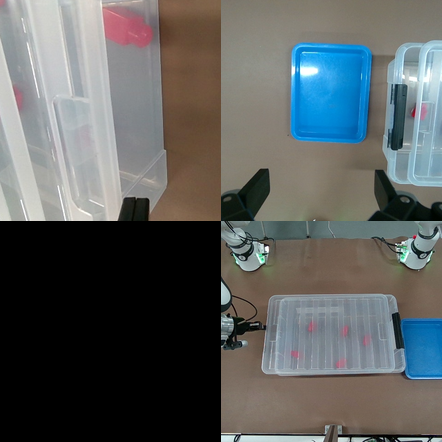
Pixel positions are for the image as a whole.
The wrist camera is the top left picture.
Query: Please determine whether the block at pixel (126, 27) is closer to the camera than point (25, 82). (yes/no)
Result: no
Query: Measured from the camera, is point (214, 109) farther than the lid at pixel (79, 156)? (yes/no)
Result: yes
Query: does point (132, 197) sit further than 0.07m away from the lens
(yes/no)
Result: yes
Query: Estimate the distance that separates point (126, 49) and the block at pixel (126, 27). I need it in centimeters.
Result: 2.2cm
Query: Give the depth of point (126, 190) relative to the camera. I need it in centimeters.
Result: 29.6cm
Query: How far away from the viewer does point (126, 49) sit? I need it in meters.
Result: 0.277m
